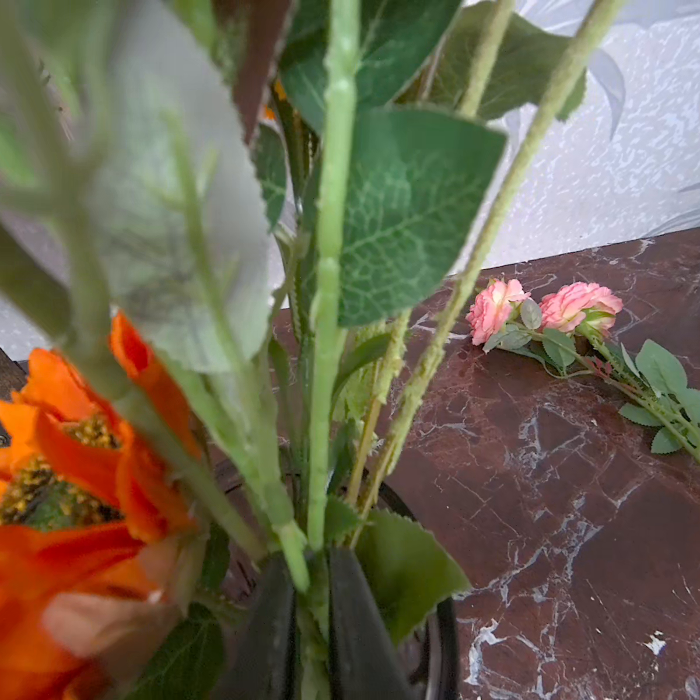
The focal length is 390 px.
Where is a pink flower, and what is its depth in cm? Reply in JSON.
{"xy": [494, 304], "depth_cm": 40.8}
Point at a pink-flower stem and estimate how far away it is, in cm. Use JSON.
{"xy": [677, 424], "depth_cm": 34.2}
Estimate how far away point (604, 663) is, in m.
0.256
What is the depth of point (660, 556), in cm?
29.2
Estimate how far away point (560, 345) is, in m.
0.400
